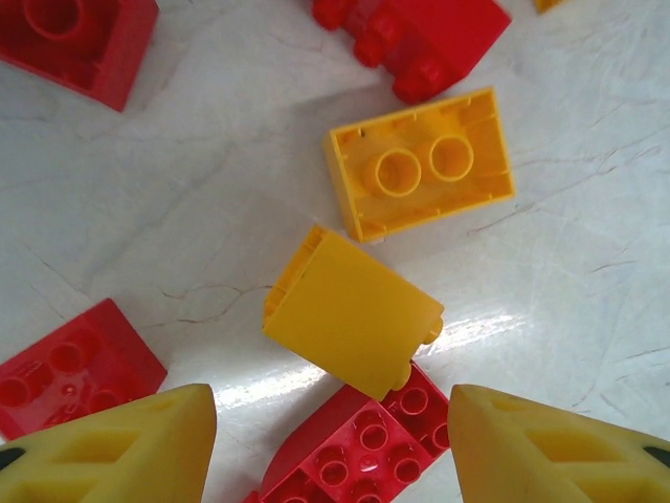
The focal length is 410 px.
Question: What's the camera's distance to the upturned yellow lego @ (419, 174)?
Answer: 11.4 cm

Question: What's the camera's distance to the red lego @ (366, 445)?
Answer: 12.3 cm

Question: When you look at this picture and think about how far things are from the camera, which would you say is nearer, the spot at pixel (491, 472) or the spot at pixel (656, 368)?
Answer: The spot at pixel (491, 472)

